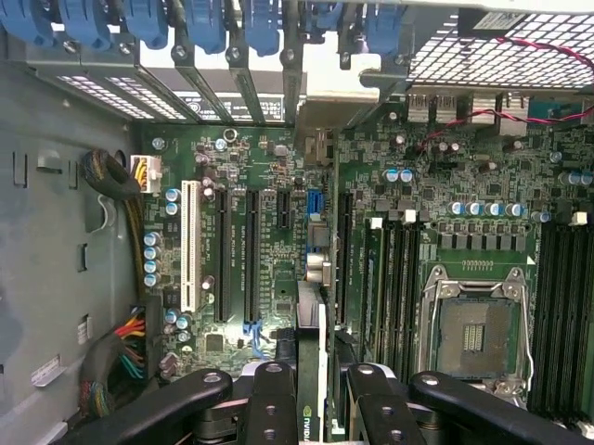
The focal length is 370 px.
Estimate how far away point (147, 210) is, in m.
0.245
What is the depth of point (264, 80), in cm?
15.3
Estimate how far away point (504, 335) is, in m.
0.256
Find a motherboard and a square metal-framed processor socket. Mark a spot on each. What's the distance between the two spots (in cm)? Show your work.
Motherboard: at (279, 185), depth ≈ 24.7 cm
Square metal-framed processor socket: at (474, 325), depth ≈ 25.6 cm
Difference in the image plane ≈ 16.8 cm
Depth difference = 25.6 - 24.7 = 0.9 cm
Straight-line distance = sqrt(difference in the image plane^2 + depth difference^2) = sqrt(16.8^2 + 0.9^2) = 16.8 cm
